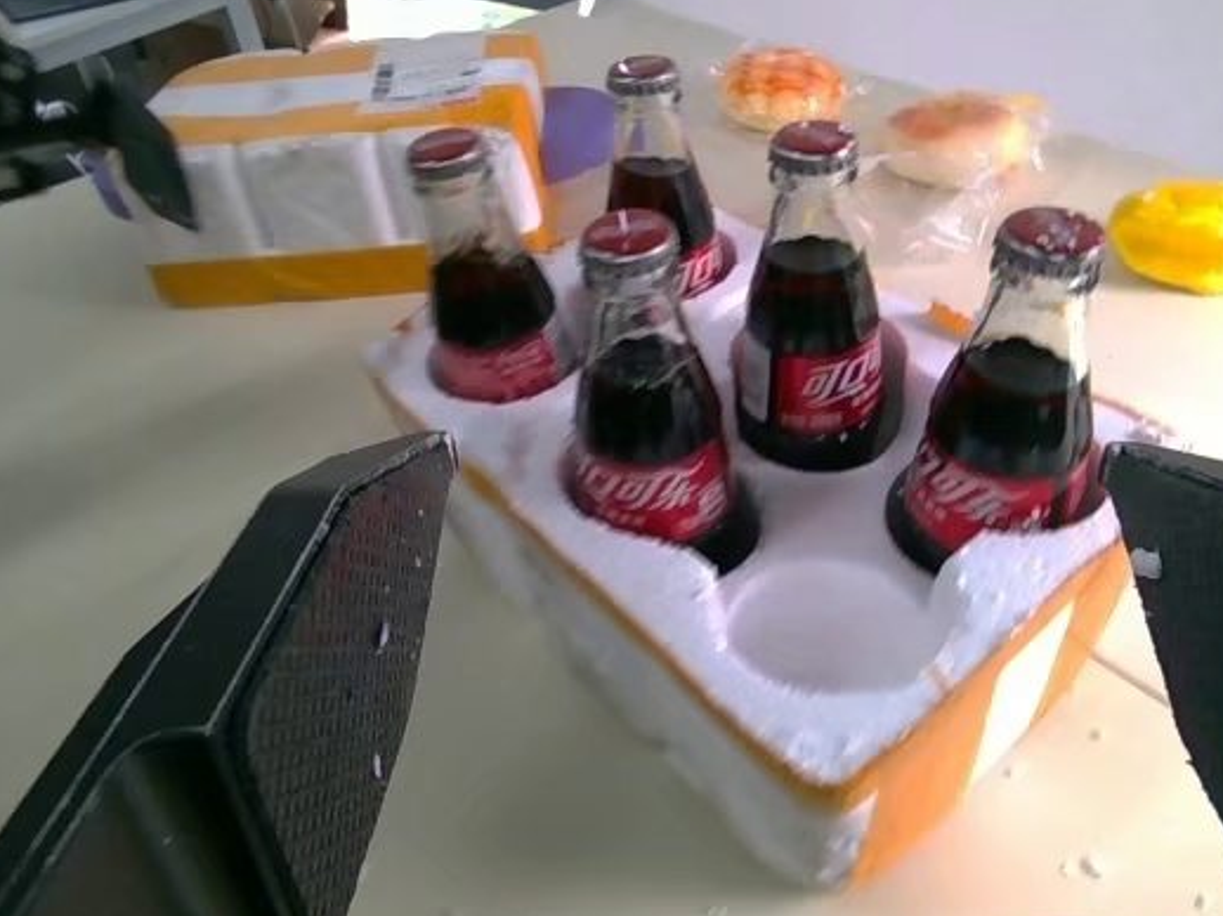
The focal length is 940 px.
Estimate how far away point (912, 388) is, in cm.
33.0
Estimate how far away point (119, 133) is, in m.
0.33
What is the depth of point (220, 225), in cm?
54.4
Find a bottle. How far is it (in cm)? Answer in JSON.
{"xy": [1006, 449], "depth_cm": 26.3}
